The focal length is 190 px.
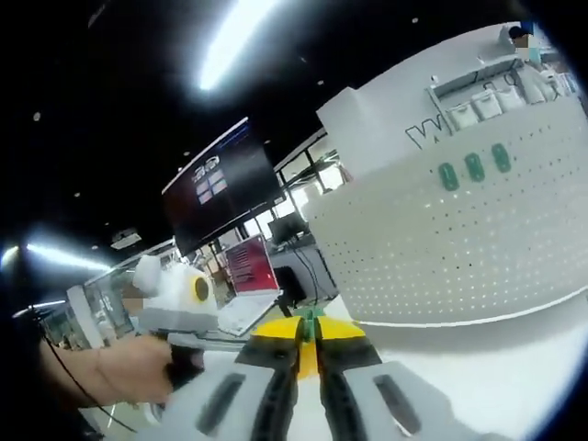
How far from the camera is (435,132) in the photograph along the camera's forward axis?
76.95 inches

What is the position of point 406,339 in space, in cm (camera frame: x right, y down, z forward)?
(23.1, 26.1, 34.7)

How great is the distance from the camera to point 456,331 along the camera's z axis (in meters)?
0.28

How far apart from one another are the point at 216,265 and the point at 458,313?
482.9 centimetres

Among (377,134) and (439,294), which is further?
(377,134)

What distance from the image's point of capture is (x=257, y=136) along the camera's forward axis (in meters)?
0.63

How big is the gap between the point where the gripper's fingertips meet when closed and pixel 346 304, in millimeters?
427

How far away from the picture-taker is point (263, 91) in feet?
6.77

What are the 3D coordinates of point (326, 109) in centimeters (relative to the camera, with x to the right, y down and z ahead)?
(33.5, -187.6, 273.9)

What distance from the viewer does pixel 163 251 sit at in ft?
16.92

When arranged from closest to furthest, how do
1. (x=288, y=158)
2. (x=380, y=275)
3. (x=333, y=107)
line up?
(x=380, y=275) < (x=333, y=107) < (x=288, y=158)

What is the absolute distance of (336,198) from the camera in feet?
1.34

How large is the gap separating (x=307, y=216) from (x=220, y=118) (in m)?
2.57

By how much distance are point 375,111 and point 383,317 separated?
2.88 m

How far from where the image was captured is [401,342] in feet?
1.15

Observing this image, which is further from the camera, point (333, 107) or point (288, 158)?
point (288, 158)

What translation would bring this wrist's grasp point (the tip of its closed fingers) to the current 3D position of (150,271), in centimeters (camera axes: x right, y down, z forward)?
(-15.0, -1.4, 0.1)

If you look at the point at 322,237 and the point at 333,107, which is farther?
the point at 333,107

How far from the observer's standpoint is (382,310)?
1.399 ft

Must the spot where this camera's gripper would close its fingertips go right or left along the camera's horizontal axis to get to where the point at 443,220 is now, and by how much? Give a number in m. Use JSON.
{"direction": "right", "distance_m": 0.219}

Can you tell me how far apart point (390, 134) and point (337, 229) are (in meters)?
2.63

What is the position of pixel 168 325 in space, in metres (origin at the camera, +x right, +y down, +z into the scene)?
(-0.113, 0.083, 0.115)

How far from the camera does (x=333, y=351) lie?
65mm

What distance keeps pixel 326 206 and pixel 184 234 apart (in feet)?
2.29

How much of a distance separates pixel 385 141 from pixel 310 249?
1852 millimetres

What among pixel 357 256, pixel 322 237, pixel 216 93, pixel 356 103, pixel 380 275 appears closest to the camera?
pixel 380 275

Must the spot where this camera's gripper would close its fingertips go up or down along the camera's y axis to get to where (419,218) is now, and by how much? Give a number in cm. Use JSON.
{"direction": "up", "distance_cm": 6.8}
